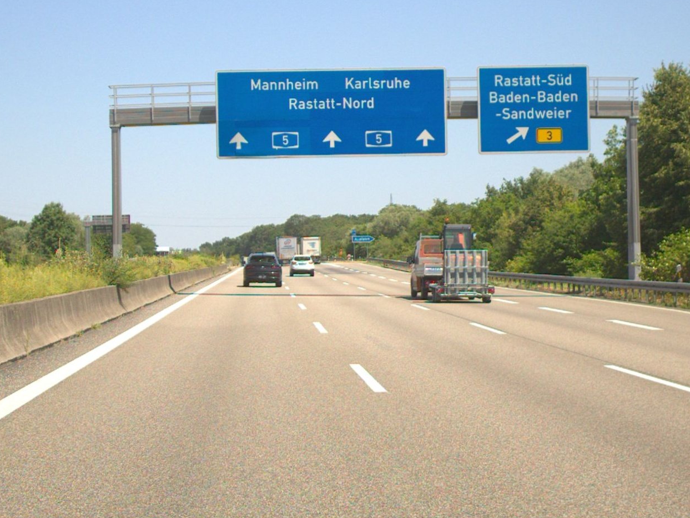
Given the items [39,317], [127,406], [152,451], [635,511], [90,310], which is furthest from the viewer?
[90,310]

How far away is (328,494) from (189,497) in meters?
0.92

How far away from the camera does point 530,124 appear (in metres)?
76.8

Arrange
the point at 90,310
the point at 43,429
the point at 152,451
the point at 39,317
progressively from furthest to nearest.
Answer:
1. the point at 90,310
2. the point at 39,317
3. the point at 43,429
4. the point at 152,451

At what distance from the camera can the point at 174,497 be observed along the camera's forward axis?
40.0 ft

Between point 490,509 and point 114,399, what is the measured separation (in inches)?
356

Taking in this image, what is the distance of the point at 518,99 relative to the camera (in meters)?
76.8

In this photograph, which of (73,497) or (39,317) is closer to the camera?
(73,497)

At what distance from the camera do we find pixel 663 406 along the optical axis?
2015 centimetres

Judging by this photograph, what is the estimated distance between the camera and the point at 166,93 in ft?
254

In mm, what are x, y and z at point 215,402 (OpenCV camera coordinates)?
(-1380, 1513, 20240)

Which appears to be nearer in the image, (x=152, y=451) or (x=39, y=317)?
(x=152, y=451)

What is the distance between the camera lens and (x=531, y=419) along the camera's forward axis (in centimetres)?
1869

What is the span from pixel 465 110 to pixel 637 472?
63.0 meters

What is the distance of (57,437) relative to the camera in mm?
15993

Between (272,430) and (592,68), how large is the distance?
6146 cm

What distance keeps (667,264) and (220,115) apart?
18836 mm

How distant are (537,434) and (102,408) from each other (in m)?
4.81

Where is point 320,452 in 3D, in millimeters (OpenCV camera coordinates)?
(-199, 1532, 15170)

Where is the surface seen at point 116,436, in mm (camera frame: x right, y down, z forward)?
(-1957, 1509, 16231)

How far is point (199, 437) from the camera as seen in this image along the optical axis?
16300 mm

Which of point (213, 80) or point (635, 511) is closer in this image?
point (635, 511)

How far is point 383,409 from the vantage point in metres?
19.4
